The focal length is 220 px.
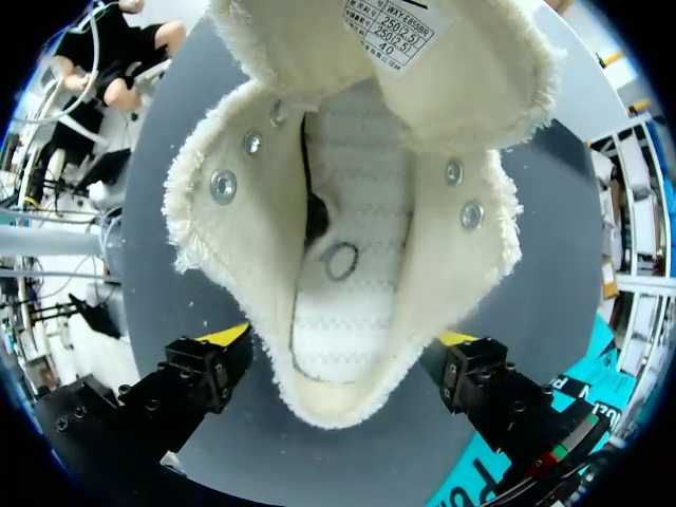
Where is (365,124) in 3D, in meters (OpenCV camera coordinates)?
(0.021, -0.094, 0.147)

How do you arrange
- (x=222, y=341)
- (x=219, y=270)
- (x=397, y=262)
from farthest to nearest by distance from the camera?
(x=397, y=262) > (x=222, y=341) > (x=219, y=270)

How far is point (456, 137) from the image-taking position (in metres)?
0.06

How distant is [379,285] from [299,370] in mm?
78

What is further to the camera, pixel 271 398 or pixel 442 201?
pixel 271 398

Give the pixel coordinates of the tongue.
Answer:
(391, 63)

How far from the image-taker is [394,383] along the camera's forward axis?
98mm

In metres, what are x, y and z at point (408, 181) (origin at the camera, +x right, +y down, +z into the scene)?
(0.049, -0.048, 0.145)

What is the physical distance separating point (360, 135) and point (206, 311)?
0.562 ft

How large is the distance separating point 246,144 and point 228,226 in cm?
2.7

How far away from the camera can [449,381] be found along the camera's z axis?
0.07 meters

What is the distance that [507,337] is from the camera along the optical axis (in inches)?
6.11

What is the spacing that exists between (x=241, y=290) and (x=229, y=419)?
0.17 metres

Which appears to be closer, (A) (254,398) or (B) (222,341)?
(B) (222,341)

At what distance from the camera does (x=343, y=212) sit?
0.449 ft

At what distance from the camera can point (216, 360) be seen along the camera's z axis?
0.07m

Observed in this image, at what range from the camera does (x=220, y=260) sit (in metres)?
0.06

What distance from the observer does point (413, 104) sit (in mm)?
65
